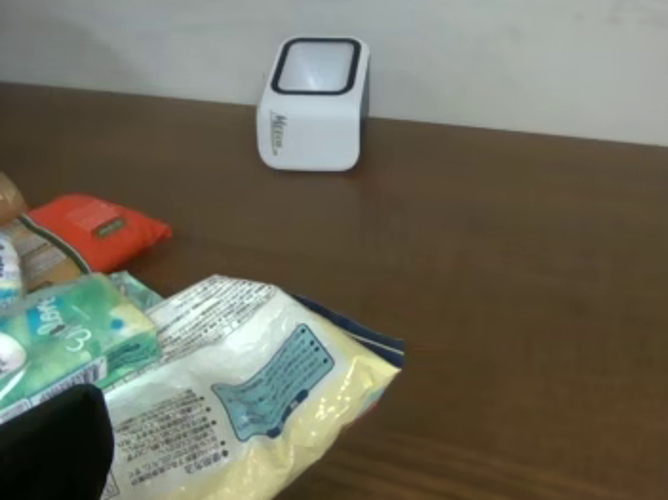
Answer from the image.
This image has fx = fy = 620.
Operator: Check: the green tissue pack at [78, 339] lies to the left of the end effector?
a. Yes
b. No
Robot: a.
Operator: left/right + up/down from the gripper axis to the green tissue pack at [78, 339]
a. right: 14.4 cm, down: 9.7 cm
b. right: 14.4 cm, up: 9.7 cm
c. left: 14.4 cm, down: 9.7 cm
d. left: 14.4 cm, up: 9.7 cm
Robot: c.
